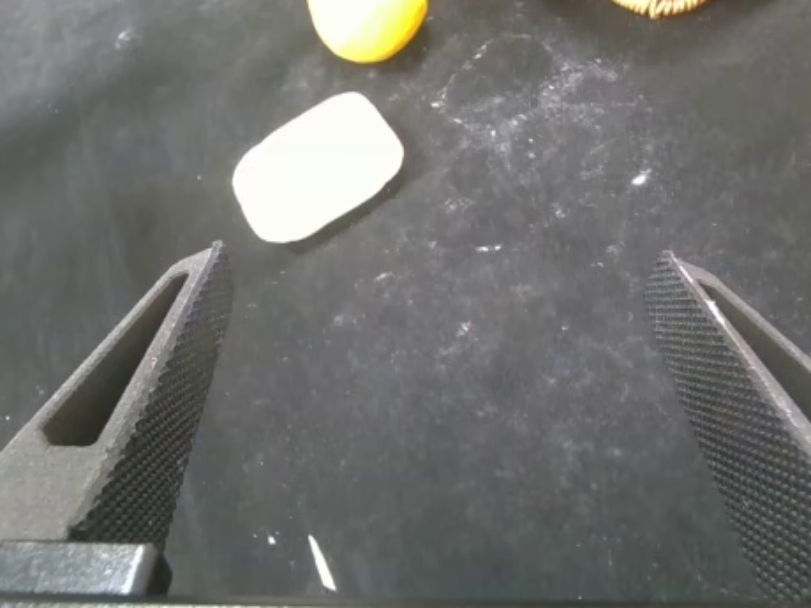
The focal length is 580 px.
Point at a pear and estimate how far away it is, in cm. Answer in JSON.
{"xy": [367, 9], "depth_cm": 31.3}
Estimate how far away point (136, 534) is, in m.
0.084
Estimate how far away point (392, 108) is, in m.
0.323
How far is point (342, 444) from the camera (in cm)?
23.9
